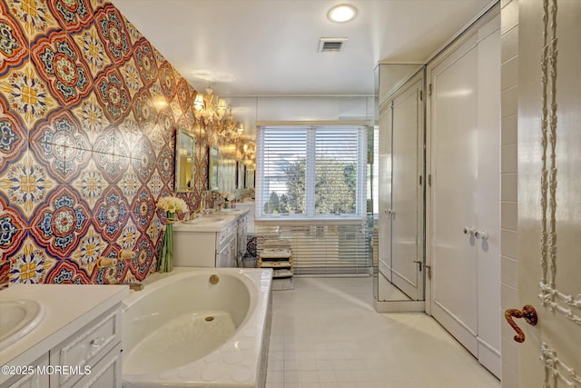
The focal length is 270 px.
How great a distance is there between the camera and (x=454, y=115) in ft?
7.20

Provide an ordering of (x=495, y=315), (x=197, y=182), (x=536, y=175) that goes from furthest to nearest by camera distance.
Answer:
(x=197, y=182) > (x=495, y=315) > (x=536, y=175)

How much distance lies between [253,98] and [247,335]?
10.1 feet

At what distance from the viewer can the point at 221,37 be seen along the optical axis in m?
2.19

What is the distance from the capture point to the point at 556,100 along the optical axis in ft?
2.35

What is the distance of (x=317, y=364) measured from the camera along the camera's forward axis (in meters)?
1.93

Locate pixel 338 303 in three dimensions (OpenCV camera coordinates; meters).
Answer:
(0.52, 1.20, 2.94)

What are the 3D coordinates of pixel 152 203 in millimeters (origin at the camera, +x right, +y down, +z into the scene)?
(-1198, 87, 2322)

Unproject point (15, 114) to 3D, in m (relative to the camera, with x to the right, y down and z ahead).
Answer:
(-1.20, -0.34, 1.16)

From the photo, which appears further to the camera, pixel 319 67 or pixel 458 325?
pixel 319 67

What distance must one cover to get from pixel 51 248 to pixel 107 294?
65cm

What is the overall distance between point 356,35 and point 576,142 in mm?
1904

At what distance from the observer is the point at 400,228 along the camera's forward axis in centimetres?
290

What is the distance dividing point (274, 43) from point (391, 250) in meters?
2.38

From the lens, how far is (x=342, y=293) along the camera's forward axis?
3211 mm

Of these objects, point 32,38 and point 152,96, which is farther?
point 152,96

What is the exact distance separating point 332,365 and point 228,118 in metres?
3.09

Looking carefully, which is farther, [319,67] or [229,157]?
[229,157]

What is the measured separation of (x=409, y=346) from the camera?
2137 mm

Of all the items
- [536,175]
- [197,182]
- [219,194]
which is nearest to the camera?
[536,175]

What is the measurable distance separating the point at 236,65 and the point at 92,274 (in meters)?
2.20

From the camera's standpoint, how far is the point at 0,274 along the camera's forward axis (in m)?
1.10

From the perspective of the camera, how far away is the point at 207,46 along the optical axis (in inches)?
91.7
